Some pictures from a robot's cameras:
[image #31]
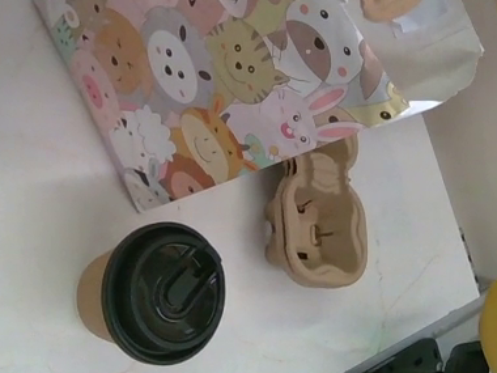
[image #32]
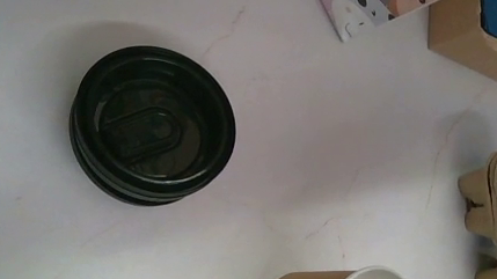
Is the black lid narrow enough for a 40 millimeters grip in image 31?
no

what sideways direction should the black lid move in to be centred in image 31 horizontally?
right

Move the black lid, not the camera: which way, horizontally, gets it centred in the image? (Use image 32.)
right

